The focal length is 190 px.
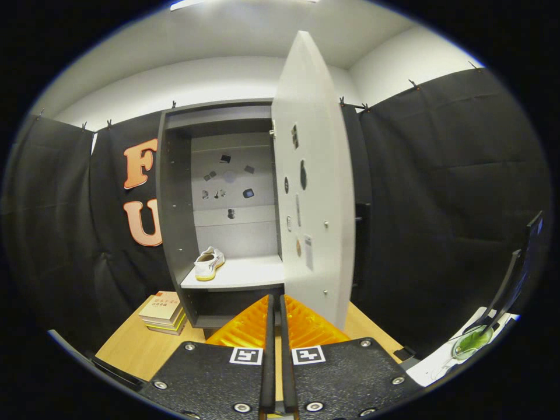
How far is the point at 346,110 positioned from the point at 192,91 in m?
1.002

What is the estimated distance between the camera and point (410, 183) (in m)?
0.897

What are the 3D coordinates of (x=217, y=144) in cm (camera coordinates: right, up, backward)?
(-27.2, 33.6, -77.1)

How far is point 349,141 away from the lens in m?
1.054

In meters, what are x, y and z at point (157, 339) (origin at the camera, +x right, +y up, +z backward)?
(-0.487, -0.585, -0.462)

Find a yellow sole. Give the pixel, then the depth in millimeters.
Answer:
(206,276), 517 millimeters

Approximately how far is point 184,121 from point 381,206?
1153 millimetres

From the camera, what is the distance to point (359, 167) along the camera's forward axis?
3.519 ft

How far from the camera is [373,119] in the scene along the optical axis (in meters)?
1.060

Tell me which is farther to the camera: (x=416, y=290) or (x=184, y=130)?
(x=416, y=290)

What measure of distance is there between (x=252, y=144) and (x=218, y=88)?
24.64 inches

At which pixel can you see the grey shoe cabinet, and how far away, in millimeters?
[175,204], 562 millimeters

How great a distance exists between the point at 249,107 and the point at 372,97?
3.608ft

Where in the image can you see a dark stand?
[501, 293]

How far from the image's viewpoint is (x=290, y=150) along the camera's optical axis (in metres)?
0.319

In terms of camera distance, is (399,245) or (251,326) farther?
(399,245)

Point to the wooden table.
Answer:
[140,350]

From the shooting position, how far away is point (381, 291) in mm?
1062

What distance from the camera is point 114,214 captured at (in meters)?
0.808

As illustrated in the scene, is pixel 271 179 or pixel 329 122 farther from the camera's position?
pixel 271 179

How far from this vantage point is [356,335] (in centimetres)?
50.0
